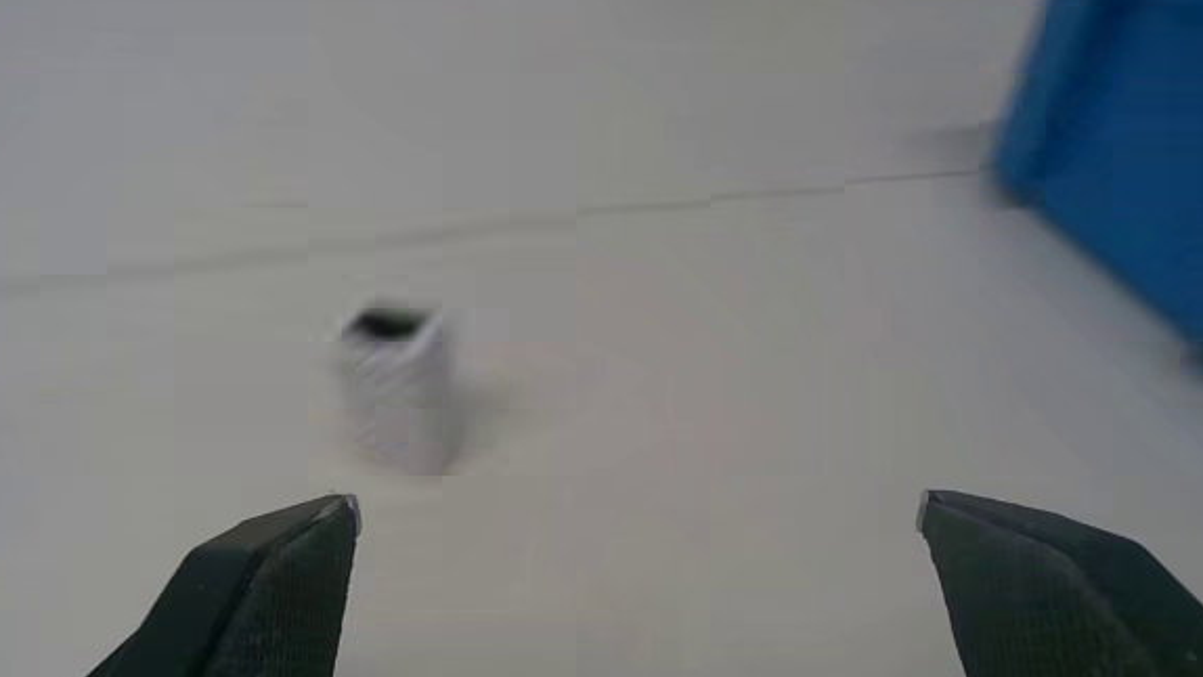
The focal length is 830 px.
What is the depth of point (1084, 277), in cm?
26.6
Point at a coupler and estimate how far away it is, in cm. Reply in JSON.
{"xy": [399, 384], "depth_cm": 16.5}
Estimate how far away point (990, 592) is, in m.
0.086
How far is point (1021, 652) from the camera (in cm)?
7.9
